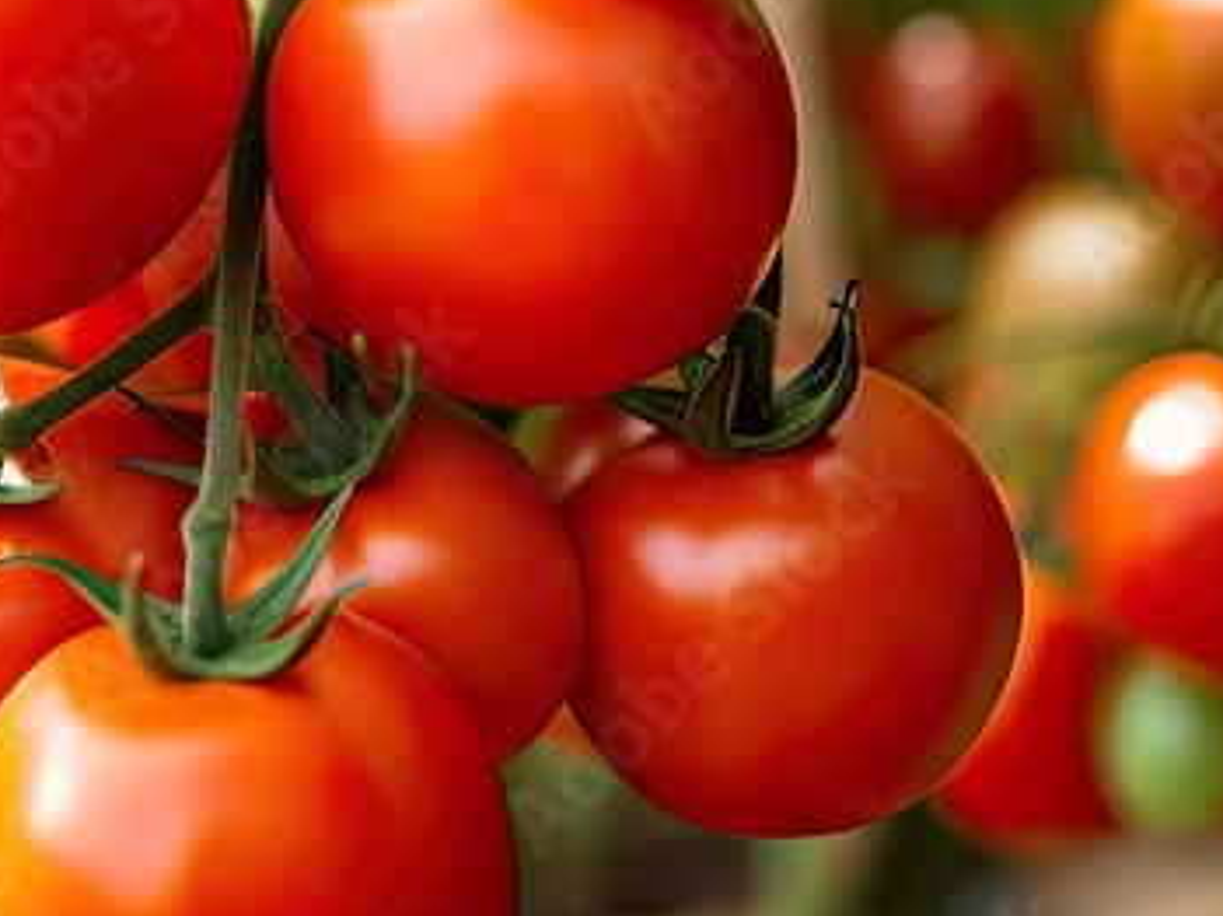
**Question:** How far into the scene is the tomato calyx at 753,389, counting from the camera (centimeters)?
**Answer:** Close to 39.9 cm.

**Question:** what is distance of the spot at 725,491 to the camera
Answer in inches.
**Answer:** It's 15.5 in away.

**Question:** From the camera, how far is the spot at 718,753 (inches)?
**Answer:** 15.3 in from the camera.

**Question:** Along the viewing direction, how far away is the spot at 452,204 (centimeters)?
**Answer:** The camera is 36.0 cm from the spot at 452,204.

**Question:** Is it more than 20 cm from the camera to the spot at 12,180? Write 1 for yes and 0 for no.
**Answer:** 1

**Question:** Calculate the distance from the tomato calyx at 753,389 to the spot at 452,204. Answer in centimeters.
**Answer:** About 5.6 cm.

